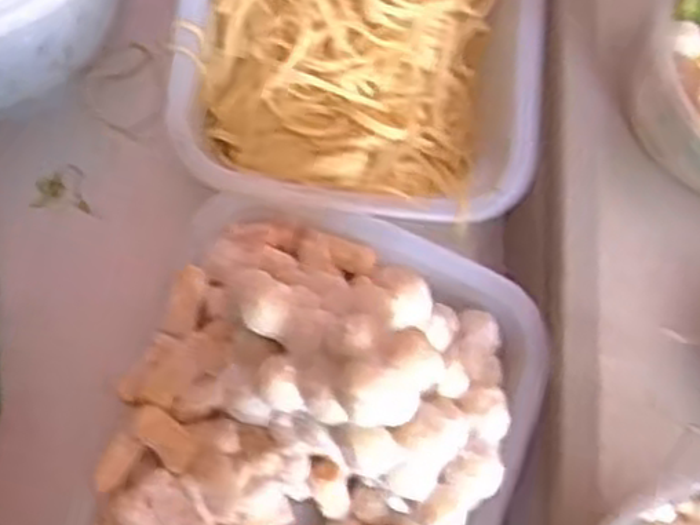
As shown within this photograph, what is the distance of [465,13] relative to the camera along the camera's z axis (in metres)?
0.592

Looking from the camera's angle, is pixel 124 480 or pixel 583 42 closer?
pixel 124 480

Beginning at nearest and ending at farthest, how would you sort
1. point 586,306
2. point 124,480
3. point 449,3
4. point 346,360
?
1. point 346,360
2. point 124,480
3. point 586,306
4. point 449,3

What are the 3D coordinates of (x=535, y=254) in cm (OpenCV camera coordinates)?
(10.3, -0.5, 57.0)

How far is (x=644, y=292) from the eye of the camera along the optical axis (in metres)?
0.549

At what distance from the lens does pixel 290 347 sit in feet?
1.375

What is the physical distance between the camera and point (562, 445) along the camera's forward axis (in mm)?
523

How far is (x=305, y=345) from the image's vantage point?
0.415 m

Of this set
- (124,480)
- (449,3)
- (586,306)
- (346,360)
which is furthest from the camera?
(449,3)

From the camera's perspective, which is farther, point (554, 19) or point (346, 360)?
point (554, 19)

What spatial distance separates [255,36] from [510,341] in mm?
227

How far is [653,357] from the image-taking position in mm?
540

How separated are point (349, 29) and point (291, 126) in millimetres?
65

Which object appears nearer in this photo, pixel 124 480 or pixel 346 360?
pixel 346 360

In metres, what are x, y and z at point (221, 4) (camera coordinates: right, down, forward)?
(-0.077, -0.154, 0.545)

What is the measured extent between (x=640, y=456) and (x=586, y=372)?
0.052 metres

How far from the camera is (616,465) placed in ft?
1.722

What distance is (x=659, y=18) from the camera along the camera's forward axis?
49.5 cm

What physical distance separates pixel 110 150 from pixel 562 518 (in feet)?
1.133

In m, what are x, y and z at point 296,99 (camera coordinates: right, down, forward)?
(-0.034, -0.099, 0.569)

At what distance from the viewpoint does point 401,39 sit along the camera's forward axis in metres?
0.572

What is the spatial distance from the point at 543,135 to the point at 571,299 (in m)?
0.101

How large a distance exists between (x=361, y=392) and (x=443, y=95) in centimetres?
26.5
